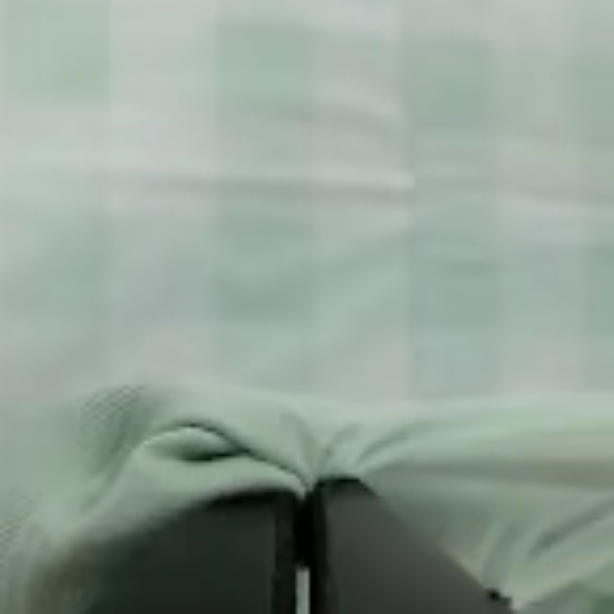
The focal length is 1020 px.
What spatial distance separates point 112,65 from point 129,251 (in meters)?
0.071

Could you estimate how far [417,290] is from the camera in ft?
1.313

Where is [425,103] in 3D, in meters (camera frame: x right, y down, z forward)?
(0.048, -0.082, 0.414)

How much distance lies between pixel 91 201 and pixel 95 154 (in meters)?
0.018

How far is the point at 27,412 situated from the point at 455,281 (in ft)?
0.561

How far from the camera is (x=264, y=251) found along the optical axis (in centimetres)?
38.5

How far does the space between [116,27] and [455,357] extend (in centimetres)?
18.0

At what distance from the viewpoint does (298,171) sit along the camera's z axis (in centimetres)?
39.4

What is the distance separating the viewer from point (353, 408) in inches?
15.00

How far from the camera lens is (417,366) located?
39.6cm

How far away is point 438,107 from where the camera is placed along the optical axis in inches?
16.34

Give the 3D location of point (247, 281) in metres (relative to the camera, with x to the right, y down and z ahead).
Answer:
(-0.022, -0.009, 0.382)

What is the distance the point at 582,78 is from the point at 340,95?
0.361ft

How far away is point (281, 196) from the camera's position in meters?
0.390

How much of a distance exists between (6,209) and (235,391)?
10.3 cm

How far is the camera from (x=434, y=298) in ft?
1.318

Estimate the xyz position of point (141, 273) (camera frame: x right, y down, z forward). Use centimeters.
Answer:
(-6.0, -1.2, 37.1)

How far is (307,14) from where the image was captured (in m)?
0.404
